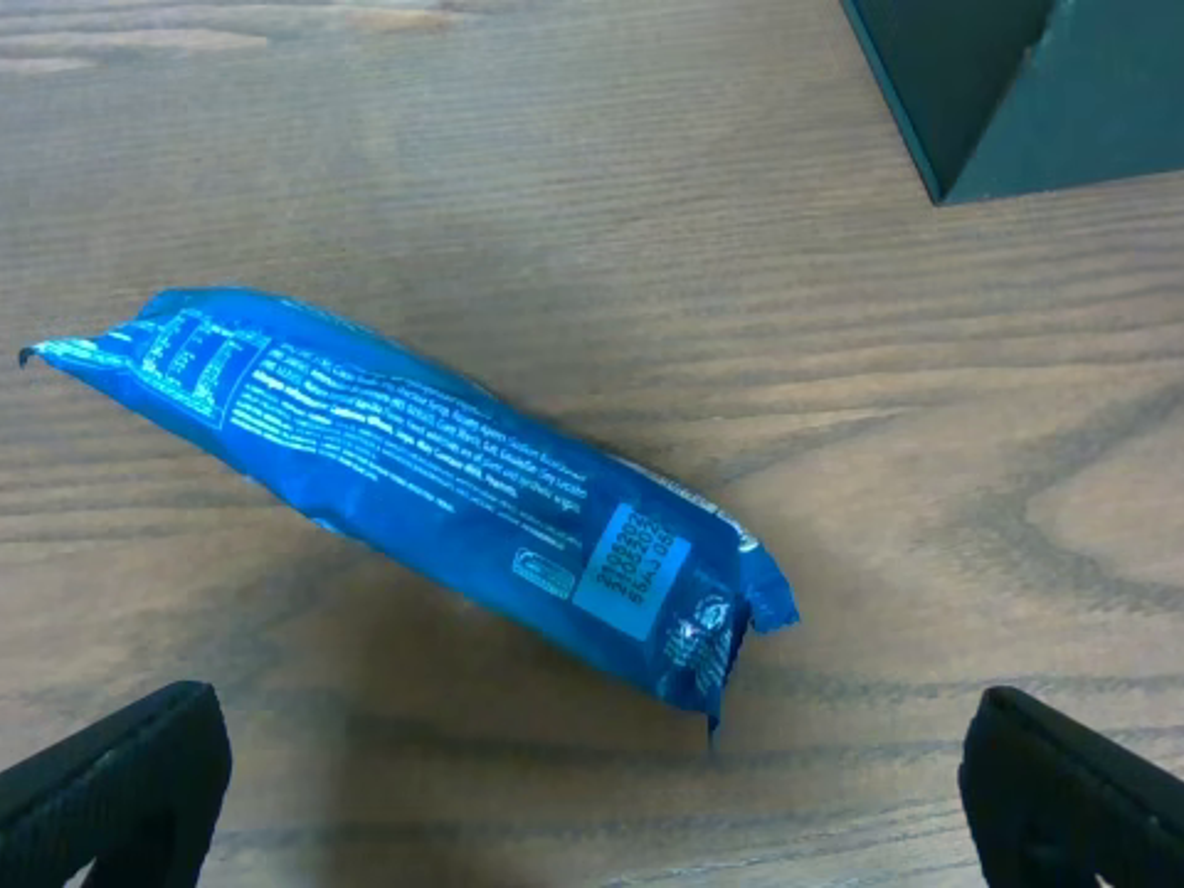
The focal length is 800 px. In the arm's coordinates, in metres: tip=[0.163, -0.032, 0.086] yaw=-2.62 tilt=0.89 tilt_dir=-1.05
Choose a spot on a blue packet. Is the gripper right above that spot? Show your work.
Blue packet: pixel (568, 538)
Spot straight below the gripper: (582, 773)
Offset right in the image ≈ -0.003 m
Offset up in the image ≈ 0.043 m
Image right, in the arm's axes = (cos(yaw), sin(yaw)) = (cos(-2.62), sin(-2.62)) = (-0.867, -0.498)
Image up, in the arm's axes = (-sin(yaw), cos(yaw)) = (0.498, -0.867)
Move = offset right * image right + offset up * image up = -0.003 * (-0.867, -0.498) + 0.043 * (0.498, -0.867) = (0.024, -0.036) m
Target = tip + move = (0.163, -0.032) + (0.024, -0.036) = (0.187, -0.068) m
Length of the move = sqrt(0.024^2 + (-0.036)^2) = 0.043 m
Lined up (within 0.02 m)? 0.043 >= 0.02, so no
